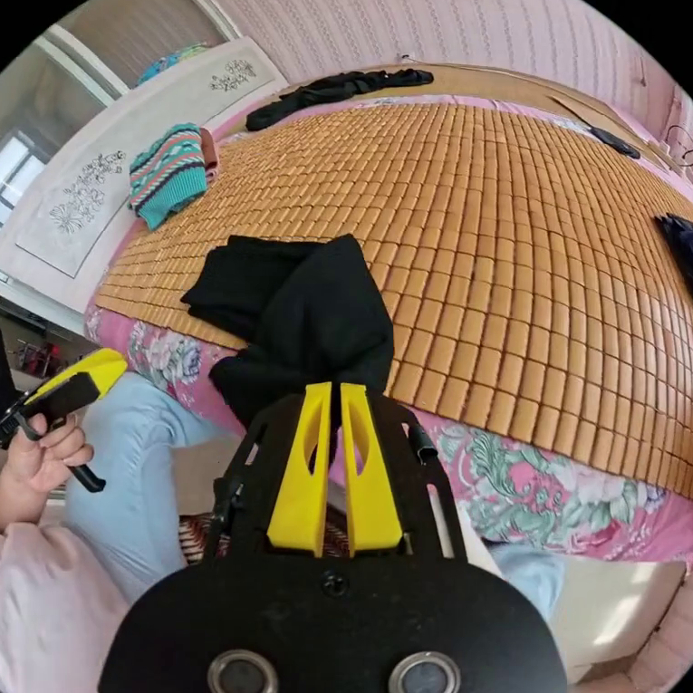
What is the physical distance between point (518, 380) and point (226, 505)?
0.24m

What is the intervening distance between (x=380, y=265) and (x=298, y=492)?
0.892ft

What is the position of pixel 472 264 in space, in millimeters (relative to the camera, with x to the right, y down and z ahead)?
(140, -95, 260)

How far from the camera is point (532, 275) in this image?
232mm

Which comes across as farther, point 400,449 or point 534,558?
point 534,558

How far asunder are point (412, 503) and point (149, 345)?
488 mm

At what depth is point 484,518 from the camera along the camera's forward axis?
0.17m

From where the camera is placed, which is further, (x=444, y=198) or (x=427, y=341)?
(x=444, y=198)

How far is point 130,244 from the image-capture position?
2.168 feet

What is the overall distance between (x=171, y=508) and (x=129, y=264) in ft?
2.36

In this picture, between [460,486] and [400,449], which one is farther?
[460,486]

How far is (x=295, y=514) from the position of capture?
0.186 feet

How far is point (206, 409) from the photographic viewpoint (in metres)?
0.31

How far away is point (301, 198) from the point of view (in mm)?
402

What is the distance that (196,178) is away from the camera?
0.55 meters

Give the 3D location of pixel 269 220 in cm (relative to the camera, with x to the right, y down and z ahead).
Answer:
(-12.7, -21.7, 39.8)

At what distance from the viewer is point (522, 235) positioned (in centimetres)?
25.6

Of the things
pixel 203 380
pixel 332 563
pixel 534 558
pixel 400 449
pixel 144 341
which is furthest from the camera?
pixel 144 341

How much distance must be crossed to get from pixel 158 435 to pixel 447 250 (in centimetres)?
47.7

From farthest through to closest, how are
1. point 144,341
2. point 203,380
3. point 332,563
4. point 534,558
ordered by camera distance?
point 144,341 → point 203,380 → point 534,558 → point 332,563

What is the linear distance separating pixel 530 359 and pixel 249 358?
0.937 ft

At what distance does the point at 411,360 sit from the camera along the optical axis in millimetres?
234

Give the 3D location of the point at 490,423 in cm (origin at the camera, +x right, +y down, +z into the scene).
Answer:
(12.5, 6.2, 19.2)
